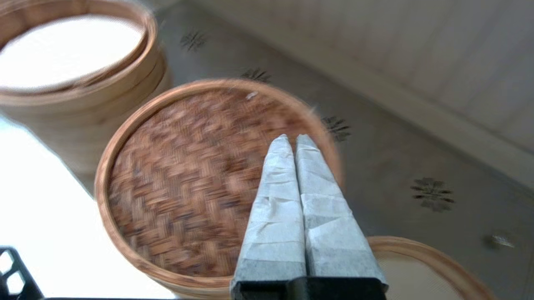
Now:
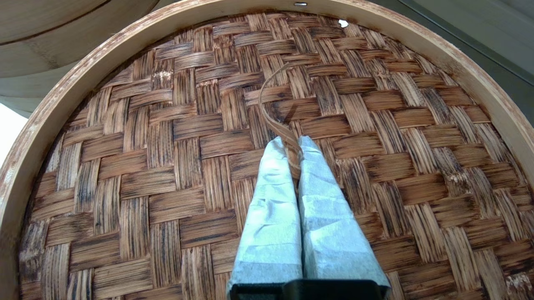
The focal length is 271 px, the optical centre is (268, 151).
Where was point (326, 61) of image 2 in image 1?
[242, 112]
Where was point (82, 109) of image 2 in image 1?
[129, 138]
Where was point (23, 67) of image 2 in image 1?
[85, 124]
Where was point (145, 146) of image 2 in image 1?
[161, 150]
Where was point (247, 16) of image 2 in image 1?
[205, 94]
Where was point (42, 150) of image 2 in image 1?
[113, 156]
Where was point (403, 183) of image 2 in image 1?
hidden
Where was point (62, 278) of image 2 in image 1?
[129, 202]
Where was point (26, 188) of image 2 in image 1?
[108, 171]
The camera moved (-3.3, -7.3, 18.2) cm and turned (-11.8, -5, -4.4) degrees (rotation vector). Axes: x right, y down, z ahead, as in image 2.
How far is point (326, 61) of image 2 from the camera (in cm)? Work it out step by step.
Same point in image 1: (242, 112)
Lens distortion: small
Without the rotation = (242, 112) rotated by (11.8, 5, 4.4) degrees = (270, 52)
Parallax in x = 270 - 326 = -56 px
Pixels from centre = 270 - 268 = 2 px
Depth = (focal length · move right - pixels from centre · move ahead) / parallax = (271 · (-3.3) - 2 · 18.2) / (-56) = (-894.3 - 36.4) / (-56) = -930.7 / (-56) = 16.6 cm
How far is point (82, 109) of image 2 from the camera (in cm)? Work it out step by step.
Same point in image 1: (129, 138)
Lens distortion: small
Without the rotation = (129, 138) rotated by (11.8, 5, 4.4) degrees = (157, 73)
Parallax in x = 157 - 82 = 75 px
Pixels from centre = 157 - 268 = -111 px
Depth = (focal length · move right - pixels from centre · move ahead) / parallax = (271 · (-3.3) - (-111) · 18.2) / 75 = (-894.3 - (-2020.2)) / 75 = 1125.9 / 75 = 15.0 cm
